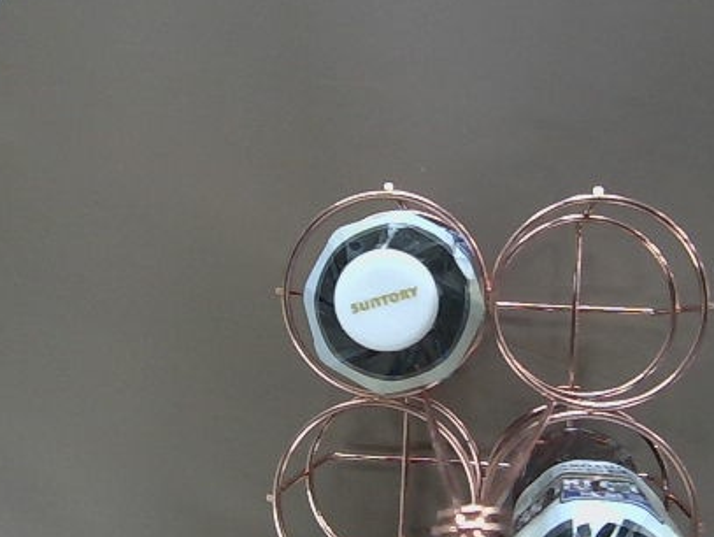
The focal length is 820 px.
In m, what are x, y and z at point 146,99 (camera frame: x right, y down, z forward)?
(-0.120, -0.096, 0.480)

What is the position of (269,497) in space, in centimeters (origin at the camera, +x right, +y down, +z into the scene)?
(-4.9, 12.9, 45.4)

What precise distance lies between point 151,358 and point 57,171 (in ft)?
0.401

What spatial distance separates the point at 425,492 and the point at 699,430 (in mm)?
151

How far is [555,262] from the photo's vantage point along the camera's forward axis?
0.441 m

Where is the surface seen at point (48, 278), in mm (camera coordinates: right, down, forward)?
(-178, 6, 481)

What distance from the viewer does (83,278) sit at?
1.570 ft

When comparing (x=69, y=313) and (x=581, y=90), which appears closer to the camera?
(x=581, y=90)

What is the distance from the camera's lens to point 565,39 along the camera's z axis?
1.471 feet

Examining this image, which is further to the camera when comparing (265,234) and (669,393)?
(265,234)

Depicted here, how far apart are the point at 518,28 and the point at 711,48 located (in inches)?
4.07

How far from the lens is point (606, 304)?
1.431 feet

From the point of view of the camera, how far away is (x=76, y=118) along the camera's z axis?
48.5 cm

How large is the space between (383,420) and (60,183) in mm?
231

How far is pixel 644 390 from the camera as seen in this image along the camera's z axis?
16.95 inches

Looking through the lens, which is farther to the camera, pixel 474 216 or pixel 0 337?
pixel 0 337

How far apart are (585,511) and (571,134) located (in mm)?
250

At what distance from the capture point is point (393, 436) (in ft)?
1.469

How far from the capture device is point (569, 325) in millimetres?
438

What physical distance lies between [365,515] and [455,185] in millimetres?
190

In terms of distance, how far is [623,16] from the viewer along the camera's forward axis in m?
0.445
